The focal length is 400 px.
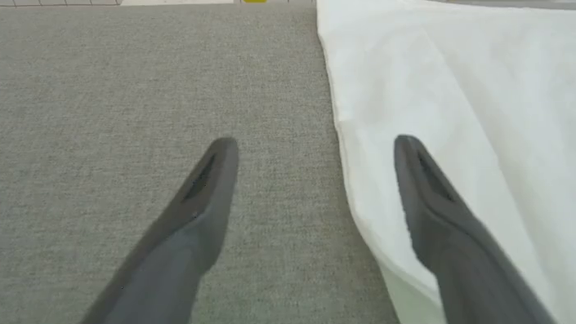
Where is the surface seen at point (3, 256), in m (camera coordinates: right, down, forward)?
(-0.101, 0.034, 0.146)

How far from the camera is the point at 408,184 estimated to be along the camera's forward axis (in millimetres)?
95

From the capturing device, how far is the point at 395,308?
0.426 ft

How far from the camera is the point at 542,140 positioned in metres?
0.181

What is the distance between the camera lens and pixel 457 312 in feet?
0.234

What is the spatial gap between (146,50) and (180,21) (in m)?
0.048

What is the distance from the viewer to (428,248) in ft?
0.279

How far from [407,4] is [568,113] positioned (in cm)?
14.3

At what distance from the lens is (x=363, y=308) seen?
0.131m

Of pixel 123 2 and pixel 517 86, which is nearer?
pixel 517 86

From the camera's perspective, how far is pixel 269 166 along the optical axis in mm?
172

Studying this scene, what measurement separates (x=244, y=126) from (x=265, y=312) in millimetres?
89

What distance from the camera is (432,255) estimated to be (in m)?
0.084

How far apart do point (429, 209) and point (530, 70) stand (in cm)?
18.9

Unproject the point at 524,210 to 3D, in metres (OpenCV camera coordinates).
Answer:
(0.092, 0.019, 0.154)

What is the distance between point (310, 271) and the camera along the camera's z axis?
0.459 feet

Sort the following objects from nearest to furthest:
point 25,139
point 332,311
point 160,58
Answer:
1. point 332,311
2. point 25,139
3. point 160,58

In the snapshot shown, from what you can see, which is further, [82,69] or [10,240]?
[82,69]

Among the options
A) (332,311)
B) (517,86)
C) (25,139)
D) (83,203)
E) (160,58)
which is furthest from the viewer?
(160,58)

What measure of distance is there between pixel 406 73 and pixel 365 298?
0.134m

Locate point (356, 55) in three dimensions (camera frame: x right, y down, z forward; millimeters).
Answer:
(41, -64, 232)

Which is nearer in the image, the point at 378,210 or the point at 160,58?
the point at 378,210

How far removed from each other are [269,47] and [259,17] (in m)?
0.053
